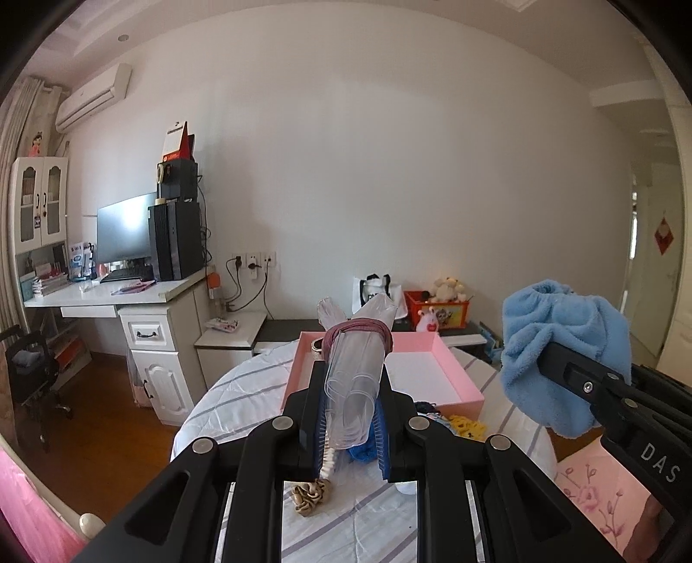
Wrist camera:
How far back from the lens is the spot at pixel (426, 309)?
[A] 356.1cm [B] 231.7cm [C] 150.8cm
C

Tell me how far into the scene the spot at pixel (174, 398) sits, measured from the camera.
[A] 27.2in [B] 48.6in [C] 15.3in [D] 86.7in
B

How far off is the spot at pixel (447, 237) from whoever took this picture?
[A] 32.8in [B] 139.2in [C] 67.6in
C

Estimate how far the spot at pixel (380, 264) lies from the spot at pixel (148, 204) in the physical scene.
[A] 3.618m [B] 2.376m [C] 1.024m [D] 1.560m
D

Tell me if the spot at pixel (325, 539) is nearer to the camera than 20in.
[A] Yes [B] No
A

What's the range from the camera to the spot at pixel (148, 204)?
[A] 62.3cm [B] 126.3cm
B

